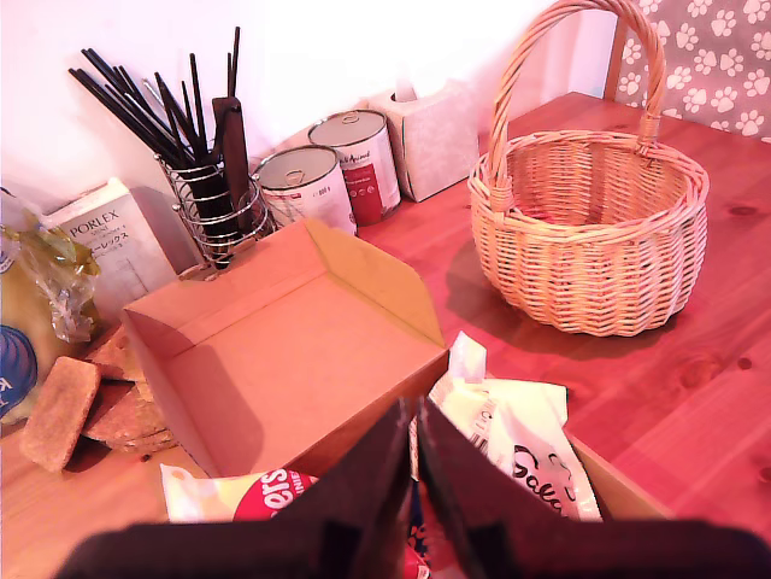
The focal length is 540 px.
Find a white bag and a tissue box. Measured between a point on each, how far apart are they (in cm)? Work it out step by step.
White bag: at (518, 440), depth ≈ 34.6 cm
Tissue box: at (440, 134), depth ≈ 70.3 cm
Offset across the image ≈ 30.0 cm
Depth offset = 70.3 - 34.6 = 35.7 cm
Distance = sqrt(offset across the image^2 + depth offset^2) = sqrt(30.0^2 + 35.7^2) = 46.6 cm
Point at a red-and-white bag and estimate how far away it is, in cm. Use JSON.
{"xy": [235, 495], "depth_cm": 33.5}
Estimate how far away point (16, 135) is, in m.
0.53
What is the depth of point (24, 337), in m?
0.51
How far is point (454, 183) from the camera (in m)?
0.76
